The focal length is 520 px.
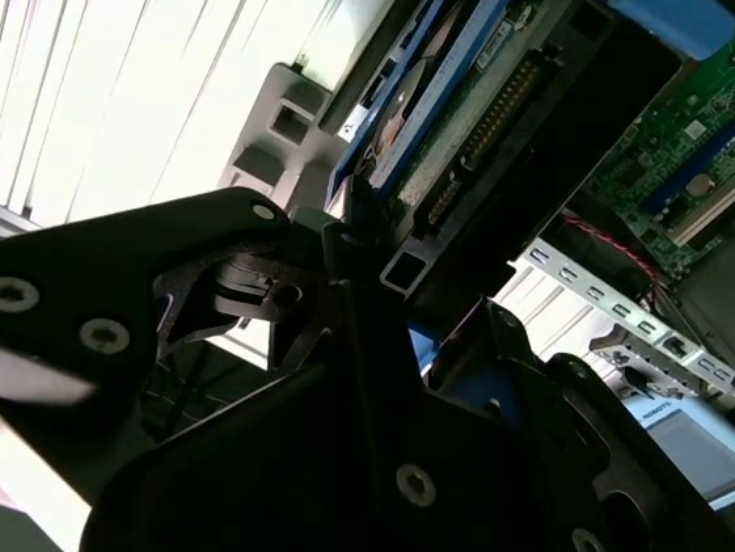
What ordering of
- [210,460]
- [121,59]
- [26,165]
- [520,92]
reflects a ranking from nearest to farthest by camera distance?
[210,460], [520,92], [121,59], [26,165]

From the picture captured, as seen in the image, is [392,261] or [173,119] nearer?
[392,261]

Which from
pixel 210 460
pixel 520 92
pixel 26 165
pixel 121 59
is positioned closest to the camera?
pixel 210 460

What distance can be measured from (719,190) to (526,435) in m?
0.434

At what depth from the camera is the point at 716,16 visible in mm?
93

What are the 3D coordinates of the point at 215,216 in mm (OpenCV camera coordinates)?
(-30, -12, 101)

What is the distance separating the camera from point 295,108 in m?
0.383

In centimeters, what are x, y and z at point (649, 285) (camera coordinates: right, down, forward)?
(17.4, 0.6, 31.9)

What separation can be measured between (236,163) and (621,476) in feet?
1.221

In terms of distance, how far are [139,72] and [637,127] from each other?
40.0 centimetres

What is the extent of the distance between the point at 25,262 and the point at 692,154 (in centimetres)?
46.8

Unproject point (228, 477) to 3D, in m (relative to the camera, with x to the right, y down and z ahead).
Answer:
(-0.017, 0.025, 0.064)

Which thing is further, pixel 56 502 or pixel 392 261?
pixel 392 261

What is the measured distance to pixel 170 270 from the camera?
8.6cm

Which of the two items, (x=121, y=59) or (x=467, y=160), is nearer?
(x=467, y=160)

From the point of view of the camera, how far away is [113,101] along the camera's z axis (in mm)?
432

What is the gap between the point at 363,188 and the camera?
0.511 feet

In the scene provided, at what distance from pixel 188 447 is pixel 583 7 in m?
0.103

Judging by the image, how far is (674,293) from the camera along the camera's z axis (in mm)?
470

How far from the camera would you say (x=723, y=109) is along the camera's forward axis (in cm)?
38.9

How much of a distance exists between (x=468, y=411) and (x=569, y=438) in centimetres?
1.9

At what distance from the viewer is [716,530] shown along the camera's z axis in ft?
0.308

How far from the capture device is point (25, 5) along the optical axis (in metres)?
0.394
